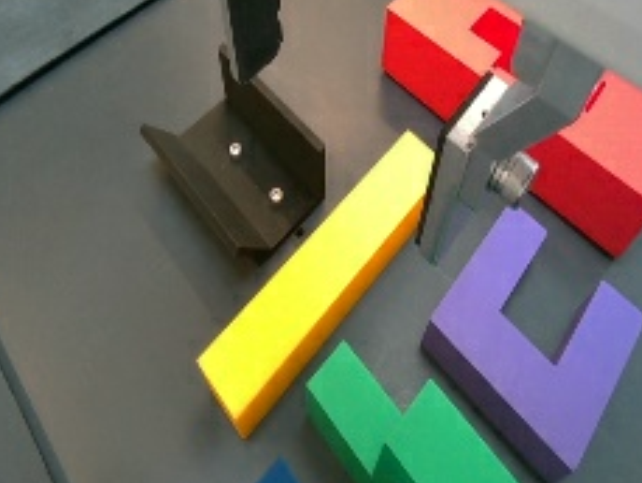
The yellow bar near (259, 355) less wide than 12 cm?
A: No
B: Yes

B

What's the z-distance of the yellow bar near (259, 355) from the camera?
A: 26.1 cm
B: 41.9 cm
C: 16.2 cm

A

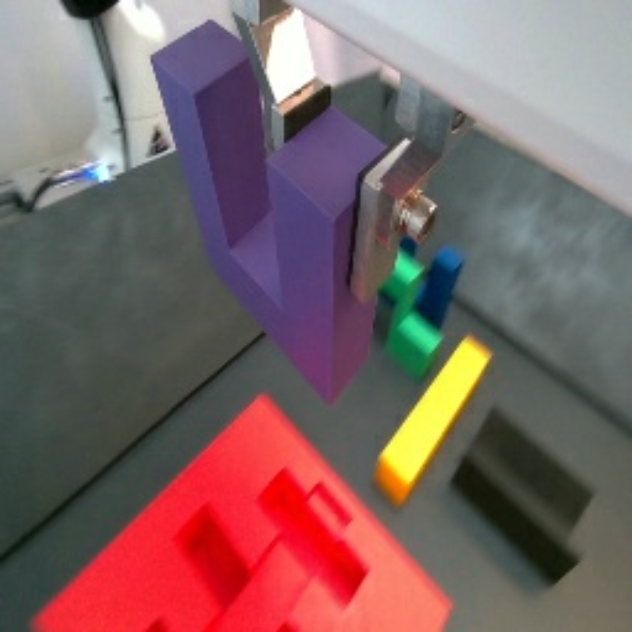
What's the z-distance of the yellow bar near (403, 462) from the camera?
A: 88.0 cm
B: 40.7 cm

B

